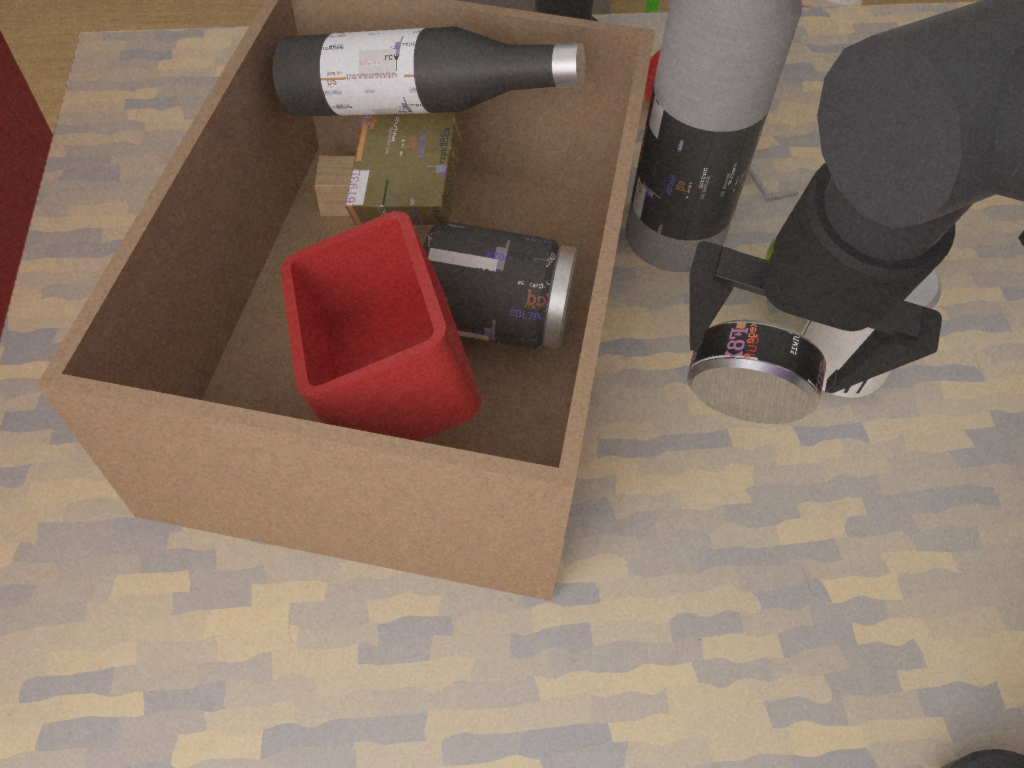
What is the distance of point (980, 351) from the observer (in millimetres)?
740

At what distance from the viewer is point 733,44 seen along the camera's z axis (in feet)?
1.930

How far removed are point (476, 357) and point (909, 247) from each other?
385 mm

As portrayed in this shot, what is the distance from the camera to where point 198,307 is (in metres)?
0.652

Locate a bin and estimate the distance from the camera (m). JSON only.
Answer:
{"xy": [370, 321], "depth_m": 0.649}

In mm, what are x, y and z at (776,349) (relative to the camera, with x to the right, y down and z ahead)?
(162, -21, 550)

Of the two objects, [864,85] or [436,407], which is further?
[436,407]

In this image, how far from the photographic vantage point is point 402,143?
2.258 ft

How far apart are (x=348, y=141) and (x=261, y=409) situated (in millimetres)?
289

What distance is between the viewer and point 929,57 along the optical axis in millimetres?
308

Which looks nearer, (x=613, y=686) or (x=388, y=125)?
(x=613, y=686)

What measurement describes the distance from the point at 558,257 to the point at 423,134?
5.62 inches

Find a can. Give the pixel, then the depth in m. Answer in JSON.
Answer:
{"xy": [757, 372], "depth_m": 0.551}

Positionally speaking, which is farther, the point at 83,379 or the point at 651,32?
the point at 651,32

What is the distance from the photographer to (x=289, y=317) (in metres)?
0.571

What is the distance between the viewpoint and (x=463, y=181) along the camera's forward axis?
826mm

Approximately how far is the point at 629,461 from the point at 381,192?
27.5 centimetres

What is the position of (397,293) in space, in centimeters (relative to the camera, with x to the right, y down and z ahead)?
(-8.4, -6.6, 65.6)

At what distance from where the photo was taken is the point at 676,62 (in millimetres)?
623
